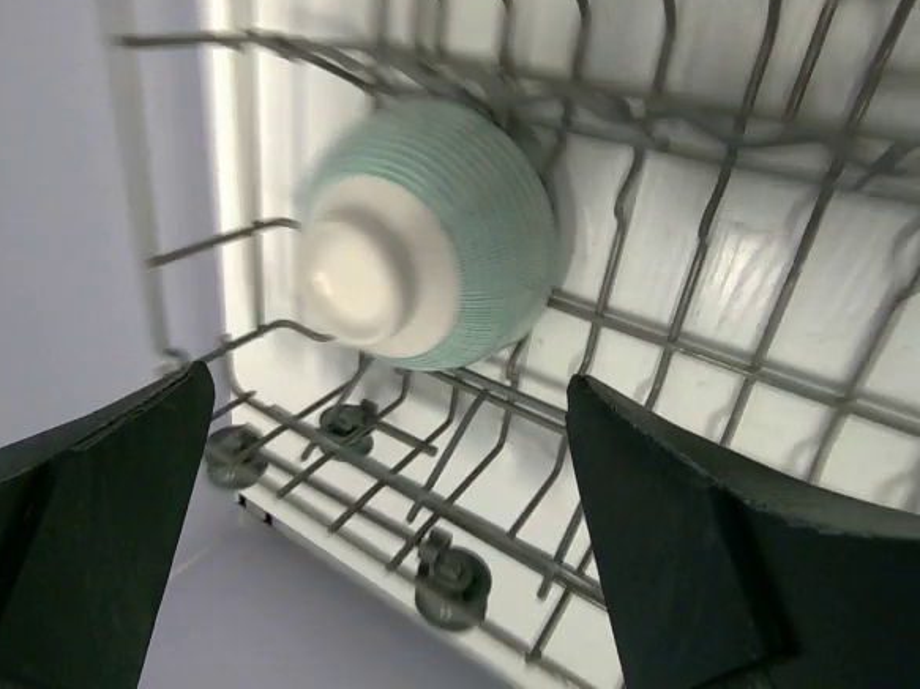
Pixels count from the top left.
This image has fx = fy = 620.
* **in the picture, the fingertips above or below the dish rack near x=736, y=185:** Below
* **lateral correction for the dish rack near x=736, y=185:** Right
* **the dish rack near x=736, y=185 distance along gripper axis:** 0.083 meters
